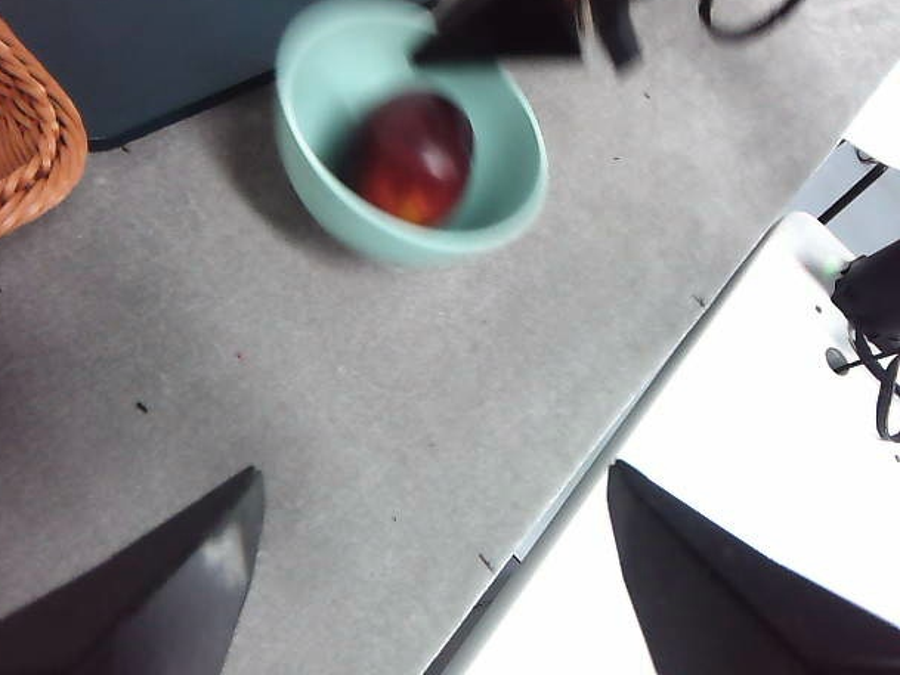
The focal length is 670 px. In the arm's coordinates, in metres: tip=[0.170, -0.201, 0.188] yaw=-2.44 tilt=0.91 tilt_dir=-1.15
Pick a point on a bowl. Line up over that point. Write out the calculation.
Bowl: pixel (324, 175)
Going straight down, the gripper lands at: (293, 595)
Error right in the picture ≈ -0.016 m, ignoring height (the point only appears right of the landing spot because of the viewpoint)
Error up in the picture ≈ 0.146 m
Picture right, in the arm's axes = (cos(yaw), sin(yaw)) = (cos(-2.44), sin(-2.44)) = (-0.764, -0.645)
Picture up, in the arm's axes = (-sin(yaw), cos(yaw)) = (0.645, -0.764)
Move = error right × picture right + error up × picture up = -0.016 × (-0.764, -0.645) + 0.146 × (0.645, -0.764) = (0.106, -0.101) m
New position = tip + move = (0.170, -0.201) + (0.106, -0.101) = (0.276, -0.302) m
Length of the move = √(0.106² + (-0.101)²) = 0.146 m
Already lined up (within 0.02 m)? 0.146 ≥ 0.02, so no
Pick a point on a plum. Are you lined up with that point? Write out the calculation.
Plum: pixel (411, 158)
Going straight down, the gripper lands at: (293, 595)
Error right in the picture ≈ 0.021 m
Error up in the picture ≈ 0.169 m
Picture right, in the arm's axes = (cos(yaw), sin(yaw)) = (cos(-2.44), sin(-2.44)) = (-0.764, -0.645)
Picture up, in the arm's axes = (-sin(yaw), cos(yaw)) = (0.645, -0.764)
Move = error right × picture right + error up × picture up = 0.021 × (-0.764, -0.645) + 0.169 × (0.645, -0.764) = (0.093, -0.143) m
New position = tip + move = (0.170, -0.201) + (0.093, -0.143) = (0.263, -0.344) m
Length of the move = √(0.093² + (-0.143)²) = 0.171 m
Lined up (within 0.02 m)? 0.171 ≥ 0.02, so no
